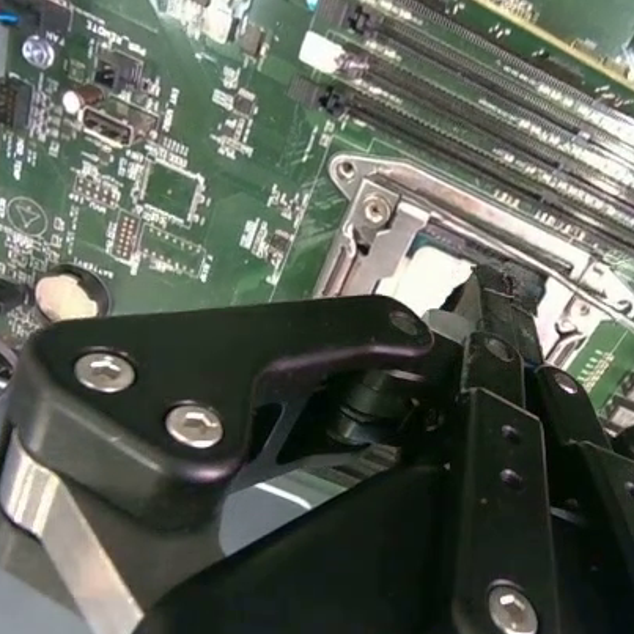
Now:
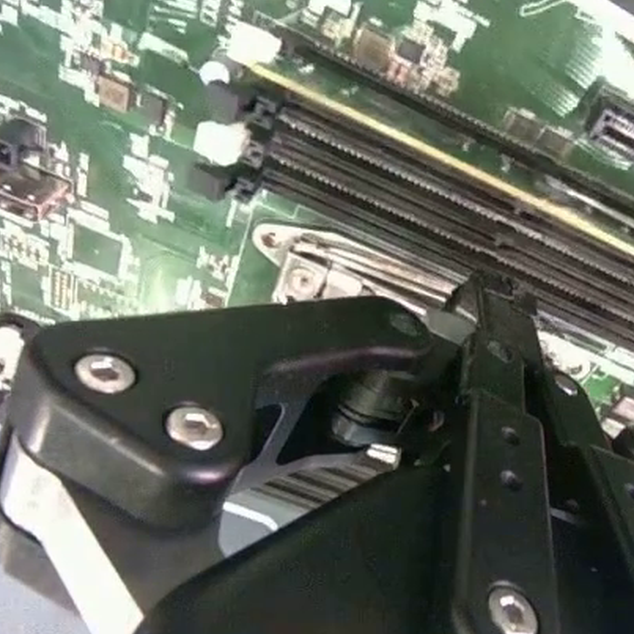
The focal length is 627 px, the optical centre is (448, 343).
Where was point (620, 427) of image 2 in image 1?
out of view
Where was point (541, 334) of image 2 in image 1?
[595, 268]
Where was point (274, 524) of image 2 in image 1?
[310, 506]
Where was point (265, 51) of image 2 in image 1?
out of view
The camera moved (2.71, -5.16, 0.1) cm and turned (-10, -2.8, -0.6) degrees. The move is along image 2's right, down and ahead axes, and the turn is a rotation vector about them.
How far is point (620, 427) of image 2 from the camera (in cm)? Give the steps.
In image 1: out of view, so can't triangulate
Depth ≈ 19.4 cm
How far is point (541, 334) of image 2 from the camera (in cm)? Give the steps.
In image 1: (595, 268)
Lens distortion: small
Corrected for the turn = (595, 268) rotated by (10, 2.8, 0.6) degrees = (635, 153)
Shift in y = 153 - 334 = -181 px
Pixels from centre = 153 - 343 = -190 px
Depth = (focal length * move down - pixels from centre * move ahead) / shift = (627 * (-5.16) - (-190) * 0.1) / (-181) = (-3235.32 - (-19)) / (-181) = -3216.32 / (-181) = 17.8 cm
